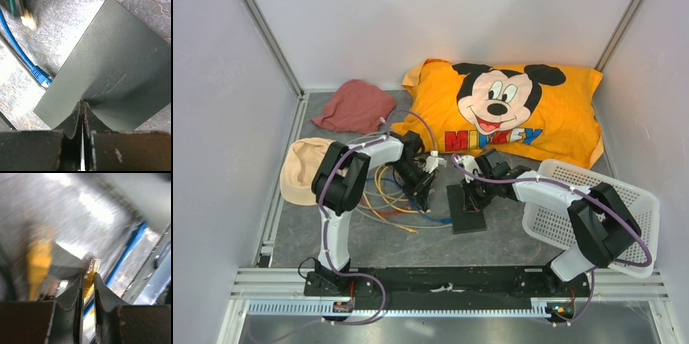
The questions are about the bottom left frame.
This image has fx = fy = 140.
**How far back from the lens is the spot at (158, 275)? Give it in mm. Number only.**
429

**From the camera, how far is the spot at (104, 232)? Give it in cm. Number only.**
14.0

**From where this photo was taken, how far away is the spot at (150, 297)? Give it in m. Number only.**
0.566

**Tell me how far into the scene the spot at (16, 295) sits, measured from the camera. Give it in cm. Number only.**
10.8

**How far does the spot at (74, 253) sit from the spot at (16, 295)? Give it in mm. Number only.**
57

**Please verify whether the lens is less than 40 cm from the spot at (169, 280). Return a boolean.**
false

